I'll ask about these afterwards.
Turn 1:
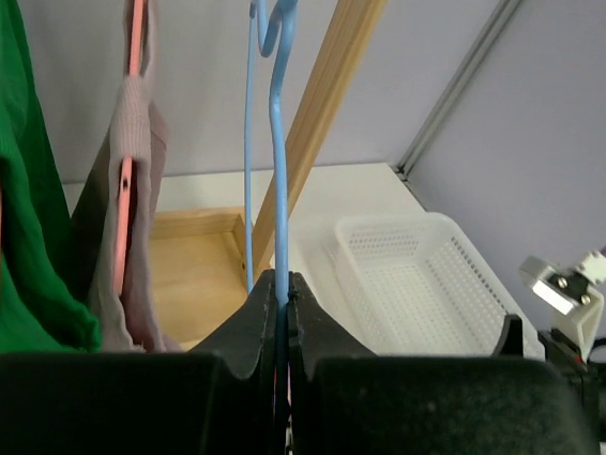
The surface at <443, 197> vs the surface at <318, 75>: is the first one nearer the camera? no
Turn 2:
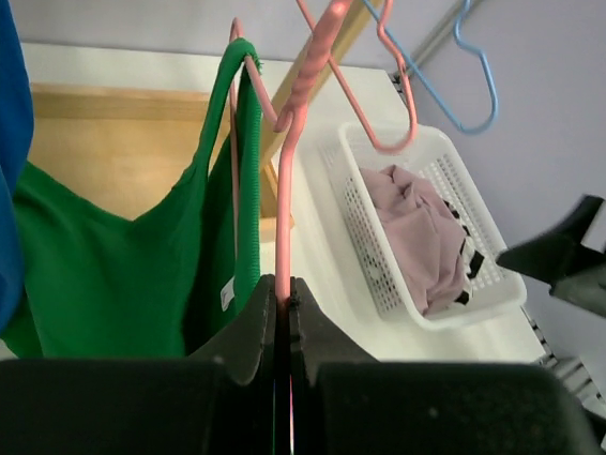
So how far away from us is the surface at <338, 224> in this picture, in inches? 27.6
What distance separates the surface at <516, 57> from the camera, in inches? 32.8
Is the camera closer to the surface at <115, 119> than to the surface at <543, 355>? yes
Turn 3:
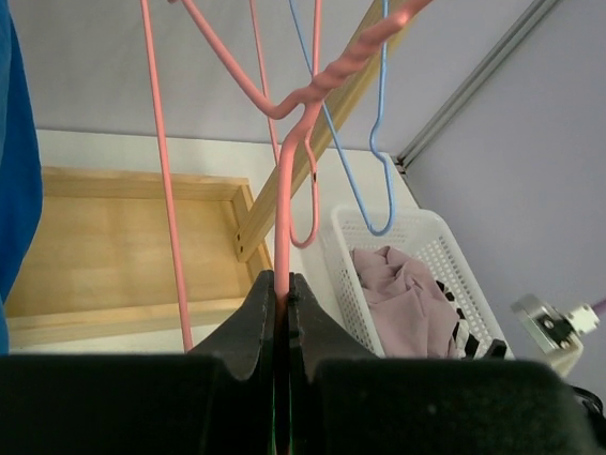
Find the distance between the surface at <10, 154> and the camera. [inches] 15.7
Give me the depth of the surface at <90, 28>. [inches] 21.6
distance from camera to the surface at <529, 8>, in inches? 31.7
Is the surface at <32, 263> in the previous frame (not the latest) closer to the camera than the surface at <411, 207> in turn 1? yes
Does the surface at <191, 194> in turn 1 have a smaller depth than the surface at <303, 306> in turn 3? no
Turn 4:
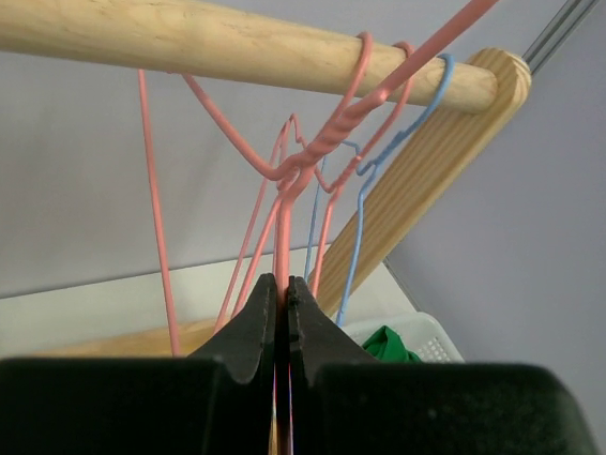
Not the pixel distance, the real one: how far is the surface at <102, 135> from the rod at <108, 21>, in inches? 14.6
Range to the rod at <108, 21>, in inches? 5.4
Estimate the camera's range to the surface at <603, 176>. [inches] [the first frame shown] 28.3
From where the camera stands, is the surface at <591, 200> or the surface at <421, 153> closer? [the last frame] surface at <421, 153>
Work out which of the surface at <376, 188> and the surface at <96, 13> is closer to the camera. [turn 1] surface at <96, 13>
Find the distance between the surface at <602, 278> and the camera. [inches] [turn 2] 13.3
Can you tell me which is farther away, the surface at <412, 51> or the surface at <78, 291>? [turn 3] surface at <412, 51>
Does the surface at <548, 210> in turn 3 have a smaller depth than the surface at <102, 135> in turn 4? no
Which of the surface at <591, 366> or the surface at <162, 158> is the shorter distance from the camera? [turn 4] surface at <162, 158>
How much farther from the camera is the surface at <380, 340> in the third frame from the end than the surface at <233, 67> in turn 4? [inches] 18.3
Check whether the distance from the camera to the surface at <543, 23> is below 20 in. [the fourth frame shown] no
